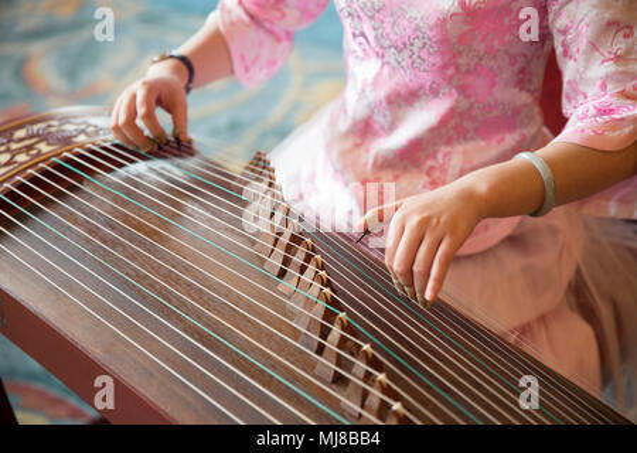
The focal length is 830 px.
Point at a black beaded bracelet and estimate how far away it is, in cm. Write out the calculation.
Position in the image: (180, 58)
Edges: (163, 53), (193, 78)
Span in pixels = √((193 - 163)² + (78 - 53)²) = 39 px
Real span ≈ 5.5 cm
Distance = focal length × real span / span in pixels = 830 × 5.5 / 39 = 117.1 cm
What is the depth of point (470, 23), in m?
0.911
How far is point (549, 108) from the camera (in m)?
1.080
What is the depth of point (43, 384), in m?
1.344
